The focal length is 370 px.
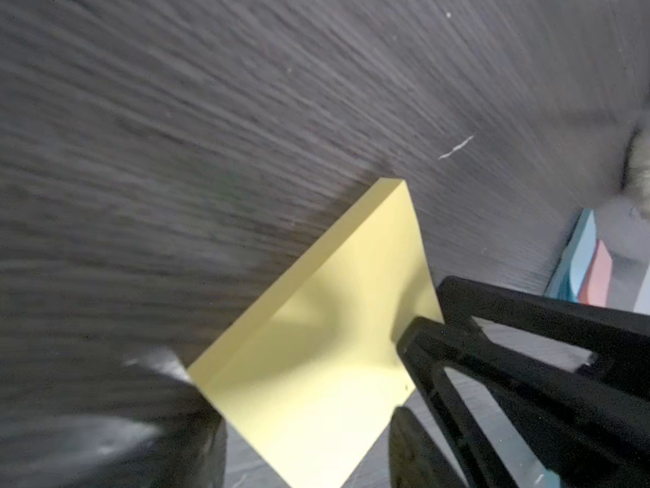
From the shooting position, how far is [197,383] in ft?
0.261

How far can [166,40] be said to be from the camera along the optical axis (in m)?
0.062

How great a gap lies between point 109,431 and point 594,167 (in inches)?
12.43

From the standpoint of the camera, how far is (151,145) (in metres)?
0.065

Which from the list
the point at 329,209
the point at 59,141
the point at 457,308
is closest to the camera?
the point at 59,141

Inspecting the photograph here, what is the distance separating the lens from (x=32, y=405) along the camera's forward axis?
0.064 meters

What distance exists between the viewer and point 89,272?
0.064 metres

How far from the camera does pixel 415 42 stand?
106 mm

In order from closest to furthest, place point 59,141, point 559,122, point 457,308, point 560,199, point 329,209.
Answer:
point 59,141, point 329,209, point 457,308, point 559,122, point 560,199

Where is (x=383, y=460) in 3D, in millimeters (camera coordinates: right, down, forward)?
(25, 87, 165)

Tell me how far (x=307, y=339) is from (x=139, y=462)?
46mm

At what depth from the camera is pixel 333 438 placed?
0.109 metres

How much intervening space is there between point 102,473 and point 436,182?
124mm

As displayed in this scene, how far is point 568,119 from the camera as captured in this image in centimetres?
20.8

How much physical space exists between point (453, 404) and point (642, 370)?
0.065 meters

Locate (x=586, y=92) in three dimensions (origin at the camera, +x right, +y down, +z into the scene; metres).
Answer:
(0.149, -0.082, 0.218)

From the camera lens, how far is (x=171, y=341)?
79 millimetres

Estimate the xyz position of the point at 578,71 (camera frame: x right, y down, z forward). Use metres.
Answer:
(0.134, -0.086, 0.200)

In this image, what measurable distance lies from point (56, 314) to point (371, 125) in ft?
0.279

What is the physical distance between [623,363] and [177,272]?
0.140m

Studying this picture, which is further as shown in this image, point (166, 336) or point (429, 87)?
point (429, 87)

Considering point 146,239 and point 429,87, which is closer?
point 146,239

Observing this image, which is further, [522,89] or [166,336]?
[522,89]
